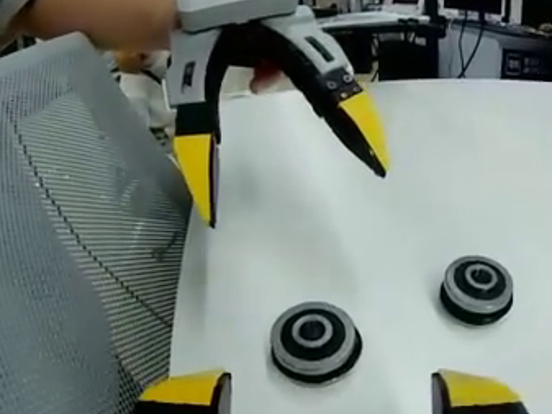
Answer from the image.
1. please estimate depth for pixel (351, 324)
0.161 metres
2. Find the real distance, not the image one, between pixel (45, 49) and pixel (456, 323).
0.355 metres
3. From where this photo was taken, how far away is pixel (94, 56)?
0.288 metres
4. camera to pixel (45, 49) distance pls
0.218 metres
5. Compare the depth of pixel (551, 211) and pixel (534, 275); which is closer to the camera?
pixel (534, 275)
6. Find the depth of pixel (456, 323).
0.167 metres
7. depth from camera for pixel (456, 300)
0.161 metres
